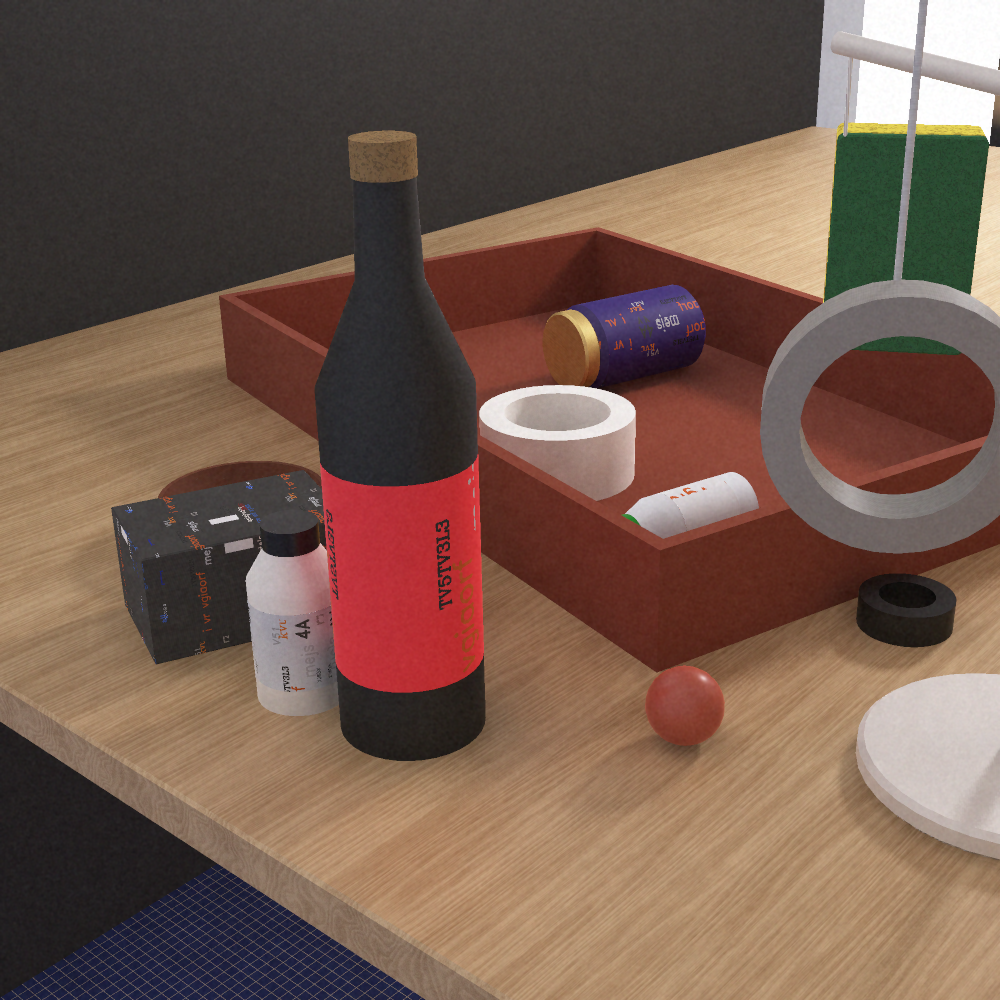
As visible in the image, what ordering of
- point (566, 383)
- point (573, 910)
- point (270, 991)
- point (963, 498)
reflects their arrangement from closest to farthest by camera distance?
point (963, 498) → point (573, 910) → point (566, 383) → point (270, 991)

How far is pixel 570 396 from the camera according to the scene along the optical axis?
1057 millimetres

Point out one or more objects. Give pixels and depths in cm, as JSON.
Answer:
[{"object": "bottle", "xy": [292, 617], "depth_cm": 73.7}]

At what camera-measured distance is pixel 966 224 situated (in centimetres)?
67.1

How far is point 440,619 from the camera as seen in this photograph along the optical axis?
69.4 cm

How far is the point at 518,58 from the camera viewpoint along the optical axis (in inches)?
69.51

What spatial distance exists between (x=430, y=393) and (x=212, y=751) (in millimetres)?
226

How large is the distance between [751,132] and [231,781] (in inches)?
67.94

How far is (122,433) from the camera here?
1143mm

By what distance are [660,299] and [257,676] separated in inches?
22.49

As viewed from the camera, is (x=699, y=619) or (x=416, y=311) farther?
(x=699, y=619)

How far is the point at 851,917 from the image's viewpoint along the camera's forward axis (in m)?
0.61

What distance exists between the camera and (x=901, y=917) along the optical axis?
60.9cm

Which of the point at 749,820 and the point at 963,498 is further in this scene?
the point at 749,820

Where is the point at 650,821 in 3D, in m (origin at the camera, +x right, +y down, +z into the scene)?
(0.070, 0.150, 0.672)

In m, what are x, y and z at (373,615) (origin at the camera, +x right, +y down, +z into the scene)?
(-0.061, 0.055, 0.690)

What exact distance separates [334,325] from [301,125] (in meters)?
0.36

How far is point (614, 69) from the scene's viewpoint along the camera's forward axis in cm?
191.1
